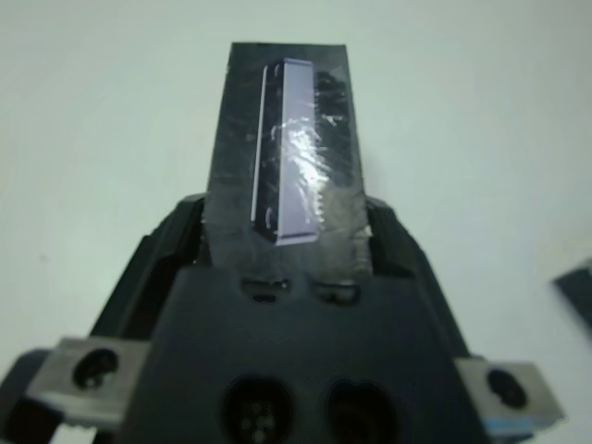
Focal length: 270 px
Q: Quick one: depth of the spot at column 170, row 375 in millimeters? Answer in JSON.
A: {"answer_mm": 41}
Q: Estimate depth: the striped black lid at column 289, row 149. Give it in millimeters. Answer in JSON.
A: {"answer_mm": 98}
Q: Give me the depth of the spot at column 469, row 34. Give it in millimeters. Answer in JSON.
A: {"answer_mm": 289}
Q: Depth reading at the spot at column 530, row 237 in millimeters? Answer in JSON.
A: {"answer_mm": 161}
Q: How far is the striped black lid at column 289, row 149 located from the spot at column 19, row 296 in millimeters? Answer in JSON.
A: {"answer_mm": 145}
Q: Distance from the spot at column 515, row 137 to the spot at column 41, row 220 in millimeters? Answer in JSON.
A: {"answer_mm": 323}
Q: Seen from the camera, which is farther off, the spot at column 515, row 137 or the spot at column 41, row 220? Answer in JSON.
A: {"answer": "spot at column 515, row 137"}
